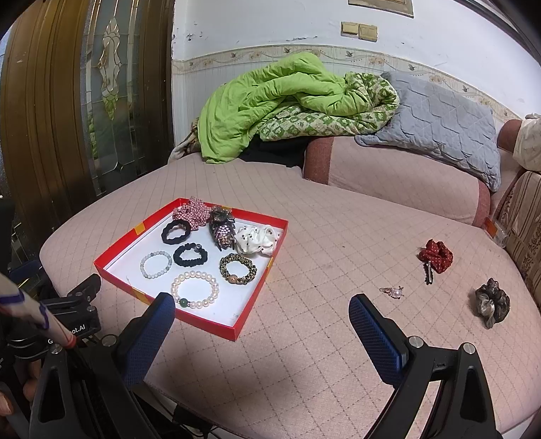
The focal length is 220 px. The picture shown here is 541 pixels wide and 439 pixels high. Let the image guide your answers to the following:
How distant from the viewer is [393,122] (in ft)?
2.031

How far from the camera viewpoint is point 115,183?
902 millimetres

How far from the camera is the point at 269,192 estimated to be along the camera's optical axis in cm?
62.3

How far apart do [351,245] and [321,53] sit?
2.963 feet

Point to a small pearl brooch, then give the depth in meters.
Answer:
[392, 292], 0.306 meters

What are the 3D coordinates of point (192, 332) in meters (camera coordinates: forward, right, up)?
(0.228, -0.095, -0.138)

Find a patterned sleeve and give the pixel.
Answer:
(26, 307)

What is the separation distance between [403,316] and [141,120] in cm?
132.0

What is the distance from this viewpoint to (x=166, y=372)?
177 mm

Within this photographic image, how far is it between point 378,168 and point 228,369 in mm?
720

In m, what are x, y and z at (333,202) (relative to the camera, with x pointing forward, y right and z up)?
(0.593, 0.175, 0.048)

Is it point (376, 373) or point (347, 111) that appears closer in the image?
point (376, 373)

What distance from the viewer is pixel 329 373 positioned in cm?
19.3

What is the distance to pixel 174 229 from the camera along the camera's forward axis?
15.81 inches

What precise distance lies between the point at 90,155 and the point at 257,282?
990 millimetres

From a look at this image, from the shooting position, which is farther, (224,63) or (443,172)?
(224,63)

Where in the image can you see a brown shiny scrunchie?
(493,302)

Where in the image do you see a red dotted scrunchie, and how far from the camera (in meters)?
[438, 258], 0.356 meters

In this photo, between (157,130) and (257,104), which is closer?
(257,104)

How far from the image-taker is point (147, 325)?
0.071m

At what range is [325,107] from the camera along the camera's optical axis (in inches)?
27.50
